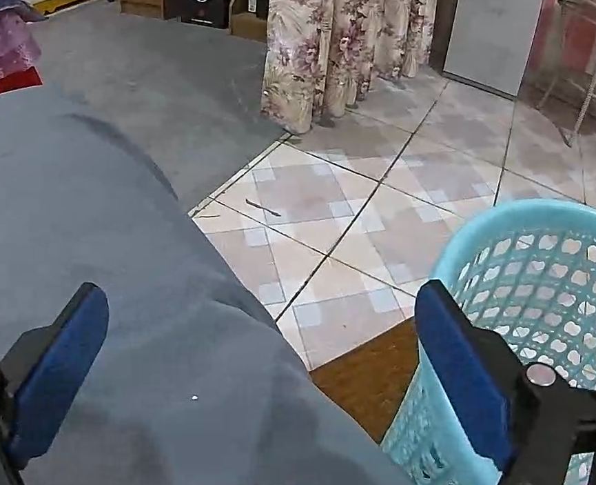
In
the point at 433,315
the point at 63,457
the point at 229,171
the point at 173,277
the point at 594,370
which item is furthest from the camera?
the point at 229,171

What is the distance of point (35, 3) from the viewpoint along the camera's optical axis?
1.96m

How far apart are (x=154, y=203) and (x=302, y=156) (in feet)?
3.02

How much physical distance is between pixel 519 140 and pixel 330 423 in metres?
1.46

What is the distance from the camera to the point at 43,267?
20.2cm

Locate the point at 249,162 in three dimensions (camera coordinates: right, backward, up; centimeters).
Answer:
(-13.0, -111.6, 21.2)

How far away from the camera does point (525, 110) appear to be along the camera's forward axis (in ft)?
5.00

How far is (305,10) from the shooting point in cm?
89.0

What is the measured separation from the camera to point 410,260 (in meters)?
0.92

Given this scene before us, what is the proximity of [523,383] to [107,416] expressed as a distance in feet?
0.51

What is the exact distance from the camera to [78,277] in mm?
201

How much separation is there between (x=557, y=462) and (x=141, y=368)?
16.4cm

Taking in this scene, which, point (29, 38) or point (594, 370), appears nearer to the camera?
point (594, 370)

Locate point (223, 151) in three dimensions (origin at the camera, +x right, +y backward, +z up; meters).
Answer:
(-0.205, -1.144, 0.250)

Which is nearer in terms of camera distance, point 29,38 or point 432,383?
point 432,383

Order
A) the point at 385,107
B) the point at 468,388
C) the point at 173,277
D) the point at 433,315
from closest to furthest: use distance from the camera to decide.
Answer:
1. the point at 468,388
2. the point at 433,315
3. the point at 173,277
4. the point at 385,107

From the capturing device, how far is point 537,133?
1392mm

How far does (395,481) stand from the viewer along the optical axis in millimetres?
157

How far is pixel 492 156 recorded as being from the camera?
1.24 m

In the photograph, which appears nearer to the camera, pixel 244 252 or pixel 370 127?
pixel 244 252

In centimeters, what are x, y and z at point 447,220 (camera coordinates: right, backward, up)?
(37.2, -101.6, 4.6)

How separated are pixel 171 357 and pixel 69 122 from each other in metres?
0.22

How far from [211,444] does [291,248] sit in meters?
0.76
